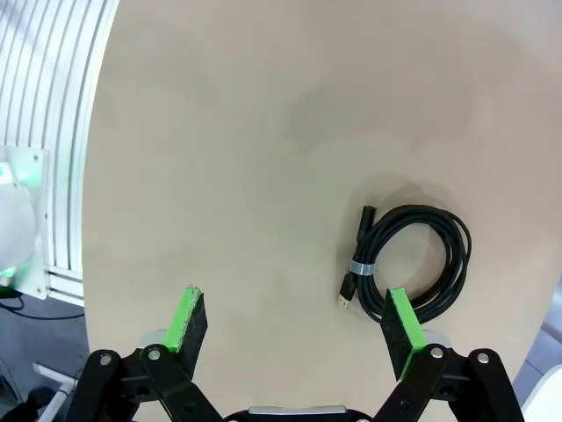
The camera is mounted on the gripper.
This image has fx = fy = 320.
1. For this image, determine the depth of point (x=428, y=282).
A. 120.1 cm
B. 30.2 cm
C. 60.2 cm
B
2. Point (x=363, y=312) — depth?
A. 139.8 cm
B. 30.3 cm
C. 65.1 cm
B
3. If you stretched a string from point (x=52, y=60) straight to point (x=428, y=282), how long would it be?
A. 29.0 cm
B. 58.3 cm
B
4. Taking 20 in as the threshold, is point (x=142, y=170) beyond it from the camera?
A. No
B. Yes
A
